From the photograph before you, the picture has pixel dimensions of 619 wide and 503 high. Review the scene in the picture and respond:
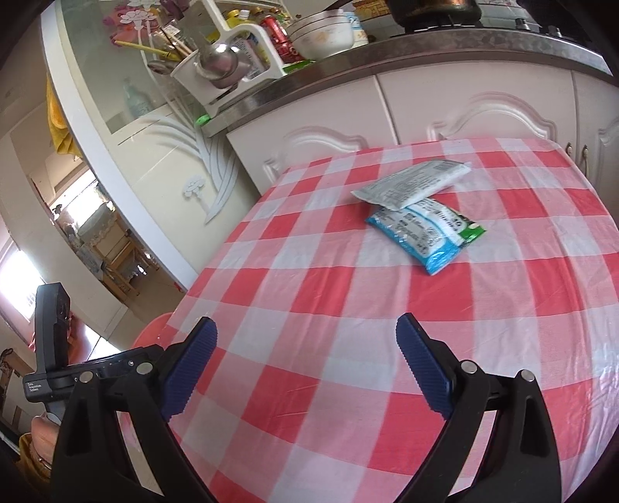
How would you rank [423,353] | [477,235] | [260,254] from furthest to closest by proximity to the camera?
[260,254], [477,235], [423,353]

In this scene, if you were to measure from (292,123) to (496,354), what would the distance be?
0.527 meters

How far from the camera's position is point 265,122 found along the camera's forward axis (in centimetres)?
48.6

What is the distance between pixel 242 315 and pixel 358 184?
0.837ft

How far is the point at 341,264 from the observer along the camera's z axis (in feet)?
0.827

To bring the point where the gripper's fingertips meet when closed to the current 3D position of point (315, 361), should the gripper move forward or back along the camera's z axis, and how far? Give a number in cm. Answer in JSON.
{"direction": "forward", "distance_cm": 5.4}

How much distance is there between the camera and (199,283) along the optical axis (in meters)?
0.352

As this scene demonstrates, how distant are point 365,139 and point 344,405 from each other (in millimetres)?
459

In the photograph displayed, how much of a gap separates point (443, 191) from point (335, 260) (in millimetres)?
167

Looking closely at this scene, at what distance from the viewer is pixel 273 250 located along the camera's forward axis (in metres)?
0.325

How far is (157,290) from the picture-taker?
1781mm

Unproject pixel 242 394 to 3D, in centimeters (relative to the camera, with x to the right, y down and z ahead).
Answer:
(-5.9, 13.0, 18.4)

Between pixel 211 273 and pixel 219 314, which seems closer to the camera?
pixel 219 314

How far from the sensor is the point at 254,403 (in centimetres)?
17.3

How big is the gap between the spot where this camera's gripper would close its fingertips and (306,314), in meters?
0.098

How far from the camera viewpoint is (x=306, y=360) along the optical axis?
187 millimetres

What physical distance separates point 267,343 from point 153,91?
0.674 metres

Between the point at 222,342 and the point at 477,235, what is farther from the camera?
the point at 222,342

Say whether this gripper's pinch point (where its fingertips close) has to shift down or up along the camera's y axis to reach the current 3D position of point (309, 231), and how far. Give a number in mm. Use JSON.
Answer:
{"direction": "up", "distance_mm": 65}

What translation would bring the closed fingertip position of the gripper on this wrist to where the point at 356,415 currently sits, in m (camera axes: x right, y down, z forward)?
(0.034, 0.079, 0.007)

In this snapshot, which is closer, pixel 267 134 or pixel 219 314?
pixel 219 314

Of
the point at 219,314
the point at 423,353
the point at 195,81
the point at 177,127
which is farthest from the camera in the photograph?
the point at 177,127

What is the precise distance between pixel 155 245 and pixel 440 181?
1.800 ft

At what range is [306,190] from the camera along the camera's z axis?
0.418 meters

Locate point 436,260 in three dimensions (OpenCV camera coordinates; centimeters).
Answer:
(11.6, 0.7, 18.8)

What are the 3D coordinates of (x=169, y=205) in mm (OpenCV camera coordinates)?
(-347, -118, 522)

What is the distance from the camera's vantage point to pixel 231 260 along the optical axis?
0.356m
